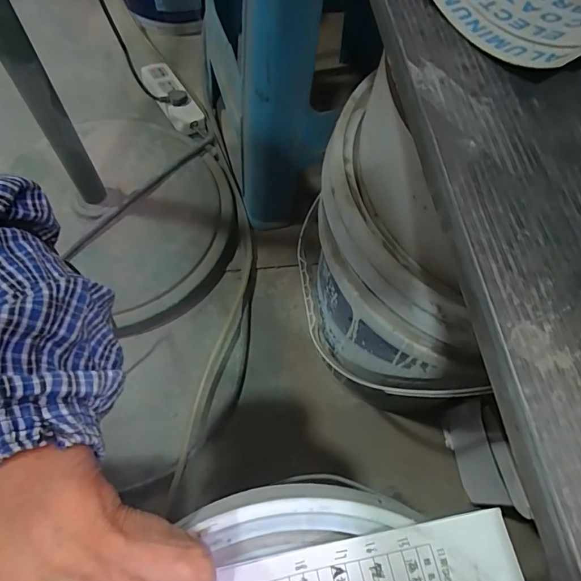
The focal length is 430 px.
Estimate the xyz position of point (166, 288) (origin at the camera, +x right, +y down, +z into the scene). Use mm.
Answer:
(-194, -3, 670)

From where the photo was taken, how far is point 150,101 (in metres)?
0.863

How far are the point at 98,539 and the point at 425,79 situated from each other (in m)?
0.248

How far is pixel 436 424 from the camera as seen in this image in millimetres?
634

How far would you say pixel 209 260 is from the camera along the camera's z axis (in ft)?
2.306

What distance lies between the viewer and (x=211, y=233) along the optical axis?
2.331ft

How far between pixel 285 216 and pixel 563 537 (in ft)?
2.200

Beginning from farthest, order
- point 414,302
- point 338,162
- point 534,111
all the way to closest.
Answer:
point 338,162, point 414,302, point 534,111

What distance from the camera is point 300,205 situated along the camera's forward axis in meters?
0.739

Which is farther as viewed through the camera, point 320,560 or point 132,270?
point 132,270

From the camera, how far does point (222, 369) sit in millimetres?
659

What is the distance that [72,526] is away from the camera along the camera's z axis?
0.587 ft

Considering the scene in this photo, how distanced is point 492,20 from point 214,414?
0.562m

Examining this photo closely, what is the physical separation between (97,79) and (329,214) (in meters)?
0.795

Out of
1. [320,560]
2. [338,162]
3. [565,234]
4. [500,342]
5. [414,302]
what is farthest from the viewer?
[338,162]

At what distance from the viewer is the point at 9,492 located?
0.592ft

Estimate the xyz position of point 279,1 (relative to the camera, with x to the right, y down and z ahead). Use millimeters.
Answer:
(-12, -305, 452)

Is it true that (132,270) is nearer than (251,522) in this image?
No

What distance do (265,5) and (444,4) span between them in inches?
11.97

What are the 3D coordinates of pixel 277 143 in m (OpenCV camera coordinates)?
(-0.020, -0.219, 0.638)

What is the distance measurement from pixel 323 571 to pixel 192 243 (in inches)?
21.52

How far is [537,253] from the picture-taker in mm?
165

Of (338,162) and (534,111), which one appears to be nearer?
(534,111)
